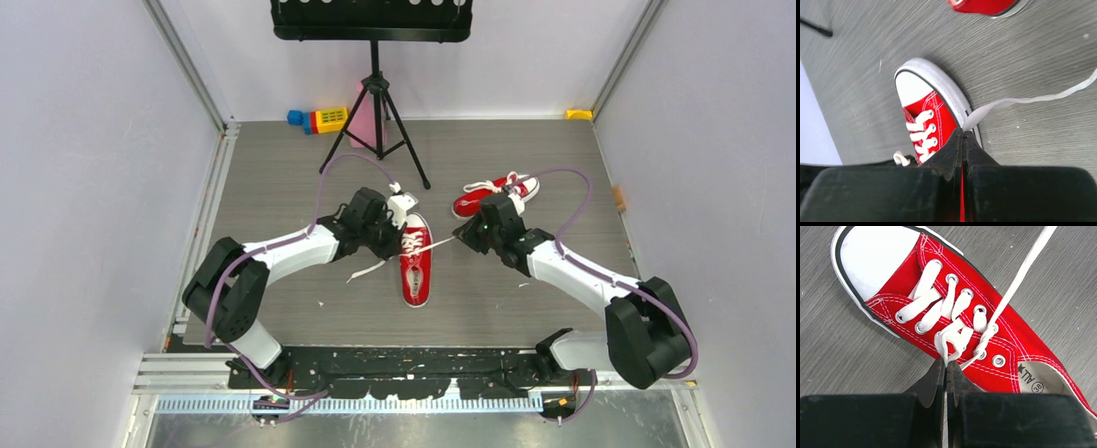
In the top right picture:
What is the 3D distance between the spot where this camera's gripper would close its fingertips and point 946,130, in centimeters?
8.1

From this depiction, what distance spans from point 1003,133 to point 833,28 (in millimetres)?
431

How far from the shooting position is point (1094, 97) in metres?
0.15

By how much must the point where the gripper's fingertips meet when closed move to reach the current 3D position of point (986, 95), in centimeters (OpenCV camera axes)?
(3.3, -3.5, 7.6)

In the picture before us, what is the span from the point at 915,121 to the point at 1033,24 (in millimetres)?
168

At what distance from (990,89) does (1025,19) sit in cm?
7.8

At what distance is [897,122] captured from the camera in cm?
37.1

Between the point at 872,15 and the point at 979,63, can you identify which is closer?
the point at 979,63

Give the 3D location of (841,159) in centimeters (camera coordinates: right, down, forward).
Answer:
(-33.9, 15.6, 67.1)

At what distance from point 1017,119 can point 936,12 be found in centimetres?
15.8

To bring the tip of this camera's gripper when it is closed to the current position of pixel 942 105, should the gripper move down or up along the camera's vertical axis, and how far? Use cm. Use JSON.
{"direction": "up", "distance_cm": 2.4}

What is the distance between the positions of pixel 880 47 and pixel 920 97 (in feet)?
0.53

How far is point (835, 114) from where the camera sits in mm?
591

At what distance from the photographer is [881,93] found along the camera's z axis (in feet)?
1.26

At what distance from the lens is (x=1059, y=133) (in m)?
0.18

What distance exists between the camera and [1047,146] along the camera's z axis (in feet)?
0.63

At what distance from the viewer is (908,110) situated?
26.1 cm

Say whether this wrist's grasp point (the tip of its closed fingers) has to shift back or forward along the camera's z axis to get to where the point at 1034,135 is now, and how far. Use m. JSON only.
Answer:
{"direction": "forward", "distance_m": 0.048}

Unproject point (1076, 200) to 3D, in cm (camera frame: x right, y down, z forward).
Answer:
(2.0, 1.4, 2.9)

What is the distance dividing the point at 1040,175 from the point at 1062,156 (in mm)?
181

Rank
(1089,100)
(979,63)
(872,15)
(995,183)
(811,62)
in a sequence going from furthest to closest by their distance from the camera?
1. (811,62)
2. (872,15)
3. (979,63)
4. (1089,100)
5. (995,183)

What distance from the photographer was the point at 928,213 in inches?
1.32

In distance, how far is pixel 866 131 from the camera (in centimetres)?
47.7

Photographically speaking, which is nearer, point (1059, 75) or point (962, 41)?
point (1059, 75)

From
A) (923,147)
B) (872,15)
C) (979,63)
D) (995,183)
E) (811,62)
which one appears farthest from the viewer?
(811,62)

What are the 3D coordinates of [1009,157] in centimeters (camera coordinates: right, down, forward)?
(7.0, 5.4, 22.6)

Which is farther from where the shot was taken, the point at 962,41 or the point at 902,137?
the point at 902,137
